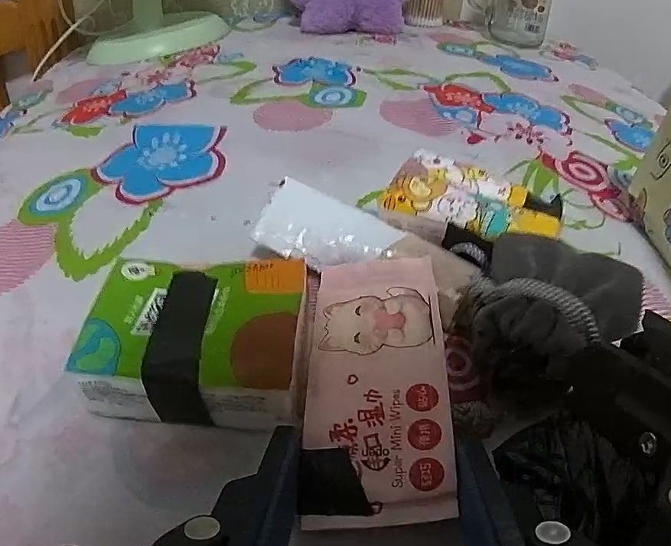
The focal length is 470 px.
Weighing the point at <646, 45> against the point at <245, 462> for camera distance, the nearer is the point at <245, 462>.
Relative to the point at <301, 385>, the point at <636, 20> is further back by 468 mm.
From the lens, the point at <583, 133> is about 312 mm away.
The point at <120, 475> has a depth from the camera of 121 mm.
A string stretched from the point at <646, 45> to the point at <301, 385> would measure 868 mm.
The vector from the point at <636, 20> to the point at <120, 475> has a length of 898 mm.
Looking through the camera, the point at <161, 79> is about 378 mm away.
